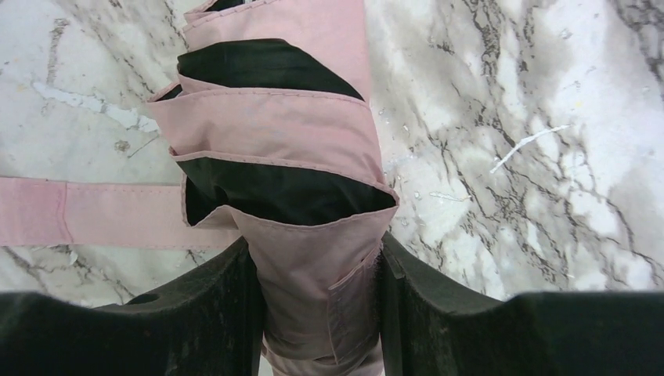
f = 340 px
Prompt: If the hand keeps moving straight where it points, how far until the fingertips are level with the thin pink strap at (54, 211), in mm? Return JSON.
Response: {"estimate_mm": 6}

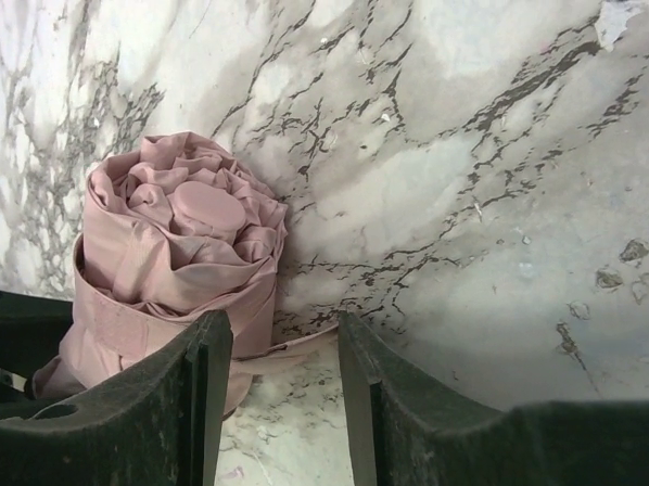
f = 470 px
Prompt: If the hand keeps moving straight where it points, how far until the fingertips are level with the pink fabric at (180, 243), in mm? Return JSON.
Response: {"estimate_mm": 9}

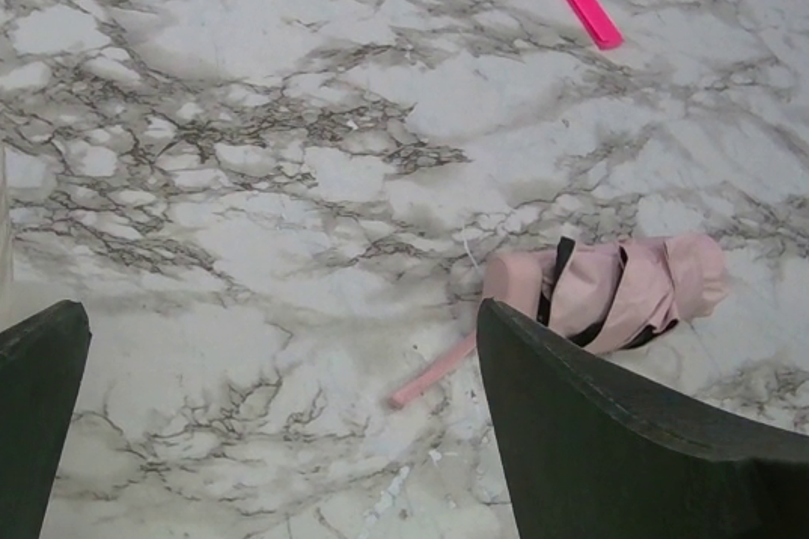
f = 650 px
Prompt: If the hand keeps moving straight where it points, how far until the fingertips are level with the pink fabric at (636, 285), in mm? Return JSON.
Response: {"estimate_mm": 139}

